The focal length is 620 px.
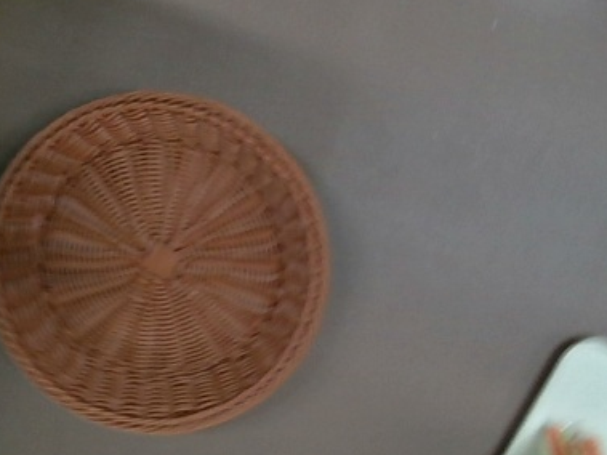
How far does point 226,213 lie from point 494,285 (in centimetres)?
26.5

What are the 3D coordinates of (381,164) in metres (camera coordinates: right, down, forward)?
(0.072, -0.058, 0.581)

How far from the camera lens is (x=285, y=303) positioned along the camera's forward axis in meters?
0.56

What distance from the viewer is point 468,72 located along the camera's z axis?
22.82 inches

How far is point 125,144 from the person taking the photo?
1.785 ft

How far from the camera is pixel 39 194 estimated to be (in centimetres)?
53.1

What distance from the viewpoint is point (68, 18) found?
21.35 inches

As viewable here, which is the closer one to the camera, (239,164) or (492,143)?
(239,164)

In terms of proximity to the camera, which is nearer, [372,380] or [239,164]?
[239,164]

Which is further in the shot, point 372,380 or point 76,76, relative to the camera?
point 372,380

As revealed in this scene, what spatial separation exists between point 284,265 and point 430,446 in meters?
0.24

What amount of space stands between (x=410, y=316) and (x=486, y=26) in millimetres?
276

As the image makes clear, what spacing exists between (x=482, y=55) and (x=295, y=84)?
17.3 cm

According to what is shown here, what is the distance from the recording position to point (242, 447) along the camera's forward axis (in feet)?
1.96

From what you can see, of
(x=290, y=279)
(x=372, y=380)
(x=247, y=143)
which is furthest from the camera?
(x=372, y=380)

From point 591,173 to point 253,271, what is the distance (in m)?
0.33

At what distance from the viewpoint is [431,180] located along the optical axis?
1.925ft

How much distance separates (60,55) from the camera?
1.787 feet

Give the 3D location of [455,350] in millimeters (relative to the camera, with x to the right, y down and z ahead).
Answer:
(147, 119, 606)

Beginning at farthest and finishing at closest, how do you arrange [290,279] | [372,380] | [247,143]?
[372,380] → [290,279] → [247,143]

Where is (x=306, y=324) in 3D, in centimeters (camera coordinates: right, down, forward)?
(0.2, 8.4, 53.5)

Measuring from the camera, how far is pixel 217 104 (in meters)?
0.51

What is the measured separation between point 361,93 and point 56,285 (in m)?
0.33
